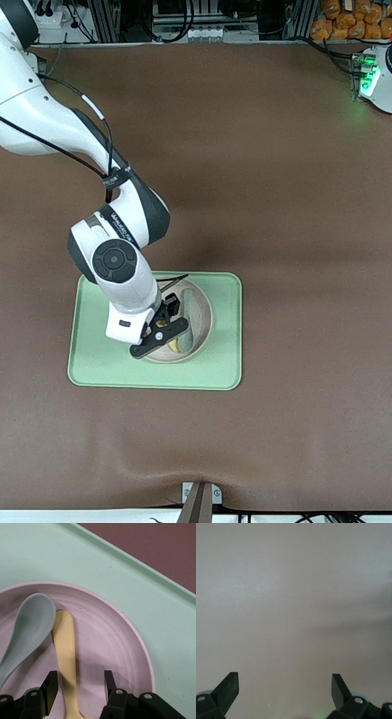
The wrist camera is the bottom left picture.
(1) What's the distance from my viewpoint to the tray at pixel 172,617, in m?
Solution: 0.170 m
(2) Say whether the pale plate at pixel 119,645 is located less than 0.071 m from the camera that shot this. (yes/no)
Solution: no
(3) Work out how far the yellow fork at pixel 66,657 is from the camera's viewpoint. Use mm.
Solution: 157 mm
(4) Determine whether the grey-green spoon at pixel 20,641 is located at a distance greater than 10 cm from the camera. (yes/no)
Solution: yes
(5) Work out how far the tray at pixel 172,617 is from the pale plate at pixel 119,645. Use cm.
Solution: 6.4 cm
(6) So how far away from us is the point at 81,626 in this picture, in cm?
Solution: 16.5 cm
